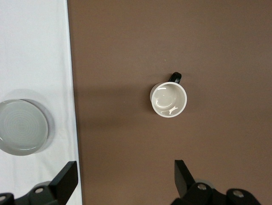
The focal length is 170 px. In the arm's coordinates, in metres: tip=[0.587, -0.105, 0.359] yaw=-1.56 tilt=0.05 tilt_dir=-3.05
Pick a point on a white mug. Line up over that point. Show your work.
White mug: at (169, 99)
Spot straight below the gripper: (132, 103)
Gap right in the image ≈ 0.117 m
Gap up in the image ≈ 0.010 m
Image right, in the arm's axes = (cos(yaw), sin(yaw)) = (cos(-1.56), sin(-1.56)) = (0.011, -1.000)
Image up, in the arm's axes = (-sin(yaw), cos(yaw)) = (1.000, 0.011)
Move = gap right × image right + gap up × image up = 0.117 × (0.011, -1.000) + 0.010 × (1.000, 0.011) = (0.011, -0.117) m
Goal = tip + move = (0.587, -0.105) + (0.011, -0.117) = (0.598, -0.222) m
Distance to move = √(0.011² + (-0.117)²) = 0.118 m
Lined up to begin with (within 0.02 m)? 0.118 ≥ 0.02, so no
